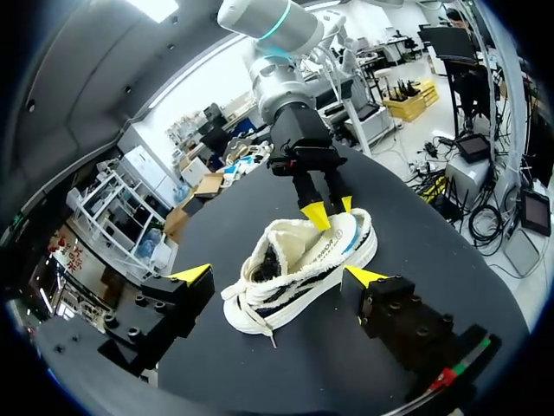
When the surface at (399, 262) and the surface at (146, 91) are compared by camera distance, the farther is the surface at (146, 91).
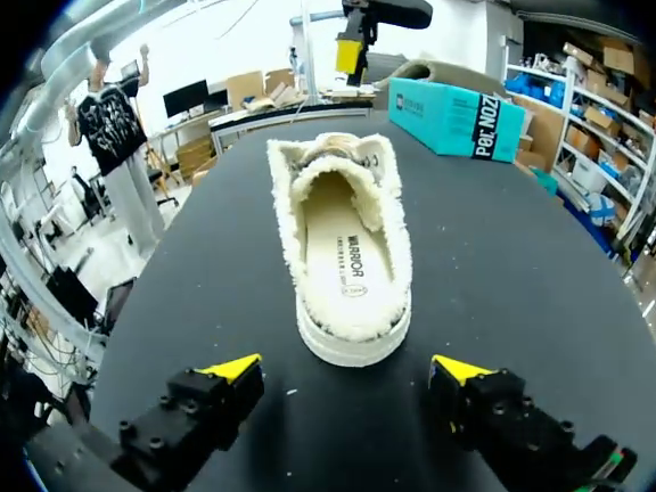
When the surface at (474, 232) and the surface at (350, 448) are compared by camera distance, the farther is the surface at (474, 232).
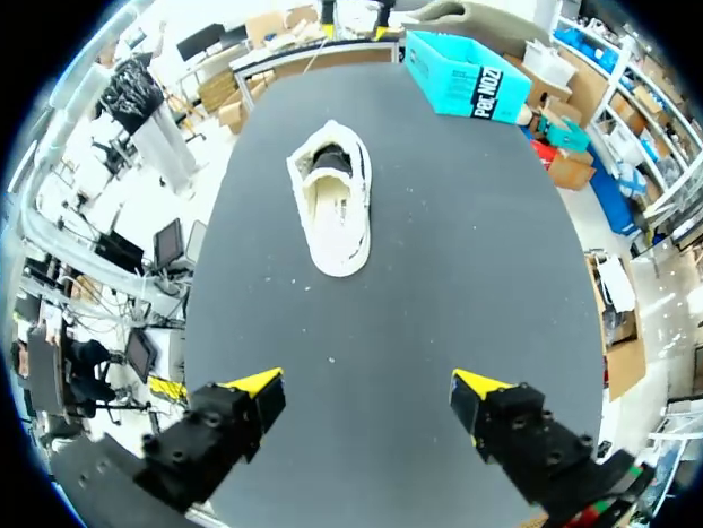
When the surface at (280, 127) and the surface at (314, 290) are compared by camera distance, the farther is the surface at (280, 127).
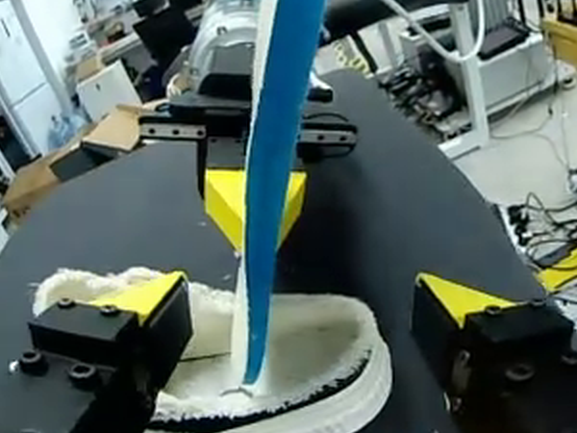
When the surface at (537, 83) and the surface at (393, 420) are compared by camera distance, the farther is the surface at (537, 83).
